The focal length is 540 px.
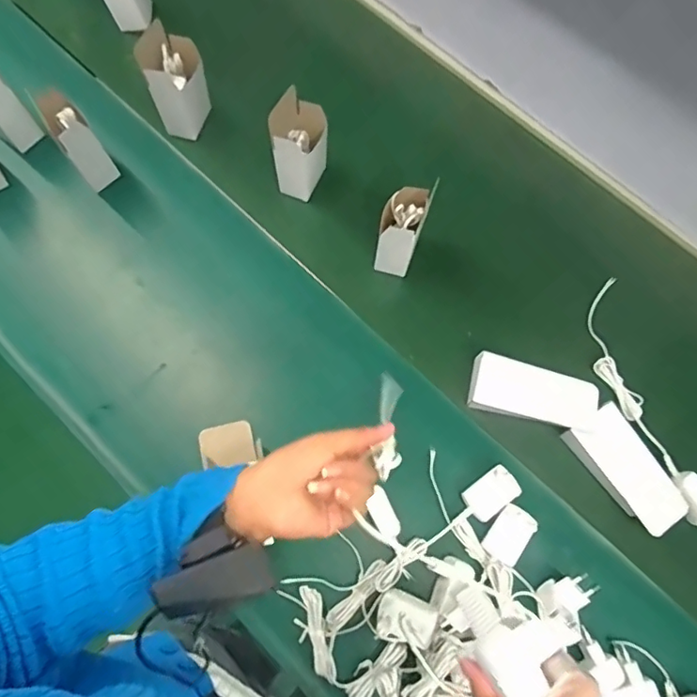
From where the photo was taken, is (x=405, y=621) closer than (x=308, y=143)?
Yes

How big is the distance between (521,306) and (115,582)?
0.662 metres

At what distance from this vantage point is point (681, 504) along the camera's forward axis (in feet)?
2.022

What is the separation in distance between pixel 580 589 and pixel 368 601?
22.8 cm

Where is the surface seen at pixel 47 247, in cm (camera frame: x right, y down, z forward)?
(-49.7, -16.7, 89.5)

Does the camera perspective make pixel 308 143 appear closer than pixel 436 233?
Yes

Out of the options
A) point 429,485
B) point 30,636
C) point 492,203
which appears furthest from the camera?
point 492,203

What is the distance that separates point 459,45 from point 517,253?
0.576 m

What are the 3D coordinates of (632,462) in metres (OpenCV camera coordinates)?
(0.330, 0.133, 0.629)

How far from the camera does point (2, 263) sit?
890mm

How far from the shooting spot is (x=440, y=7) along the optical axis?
1078 millimetres

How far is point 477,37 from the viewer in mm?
1105

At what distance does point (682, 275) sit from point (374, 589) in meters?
0.592

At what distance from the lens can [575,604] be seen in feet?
1.893

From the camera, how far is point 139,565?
35.4cm

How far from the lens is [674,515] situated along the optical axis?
1.996 feet

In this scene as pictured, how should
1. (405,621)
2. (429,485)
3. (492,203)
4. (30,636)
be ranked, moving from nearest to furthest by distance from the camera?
(30,636)
(405,621)
(429,485)
(492,203)

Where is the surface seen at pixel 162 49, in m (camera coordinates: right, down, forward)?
(-0.236, -0.378, 0.685)

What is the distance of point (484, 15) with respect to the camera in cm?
107.3

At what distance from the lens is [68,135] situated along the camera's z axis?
0.649 metres

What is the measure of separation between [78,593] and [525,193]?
72.5 cm

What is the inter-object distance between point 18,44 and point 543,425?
42.02 inches

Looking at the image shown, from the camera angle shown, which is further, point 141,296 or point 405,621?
point 141,296
